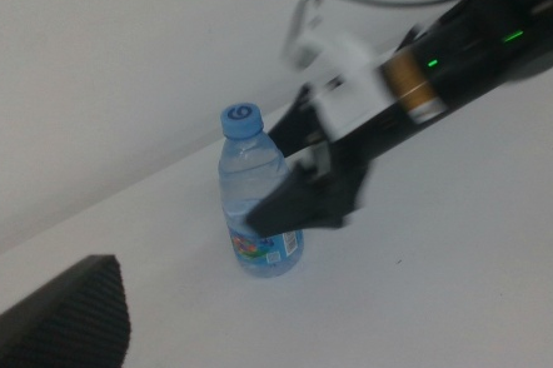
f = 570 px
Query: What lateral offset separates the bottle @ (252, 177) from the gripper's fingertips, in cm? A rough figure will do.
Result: left 6 centimetres
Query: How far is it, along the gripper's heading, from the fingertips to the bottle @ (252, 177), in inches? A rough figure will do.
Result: 12 inches
